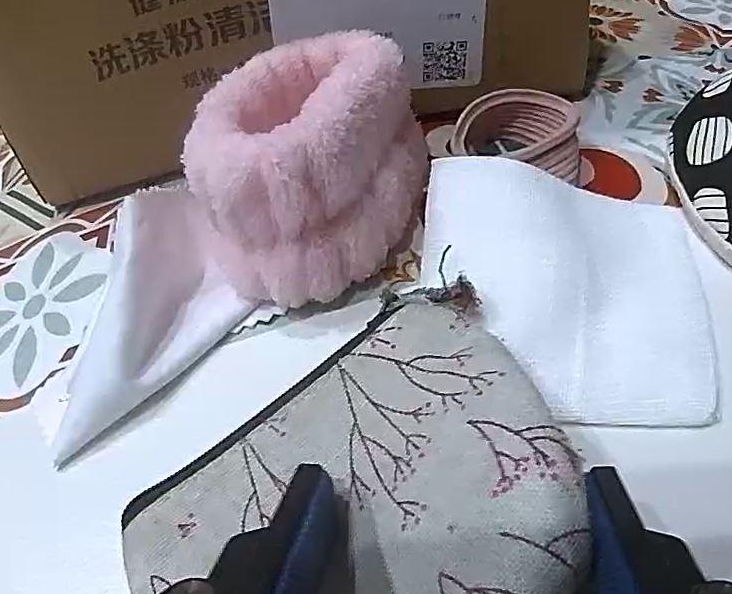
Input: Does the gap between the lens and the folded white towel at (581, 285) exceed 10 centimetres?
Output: Yes
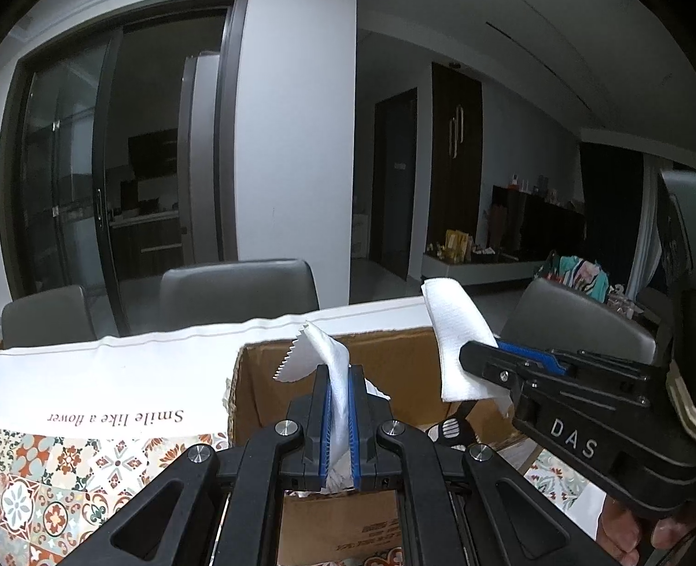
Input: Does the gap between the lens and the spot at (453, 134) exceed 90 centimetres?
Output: Yes
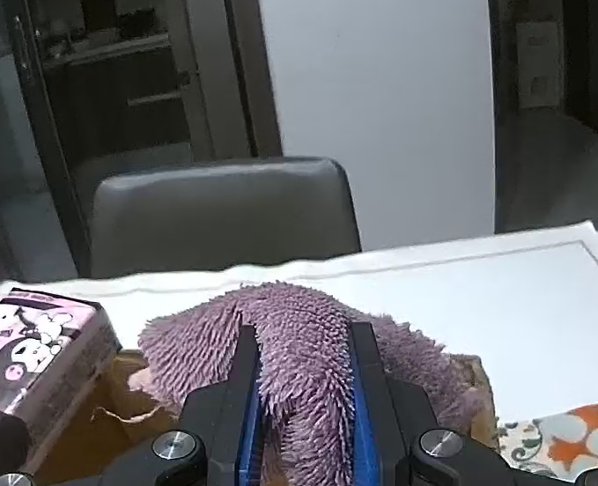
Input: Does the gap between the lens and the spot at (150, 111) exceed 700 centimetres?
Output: No
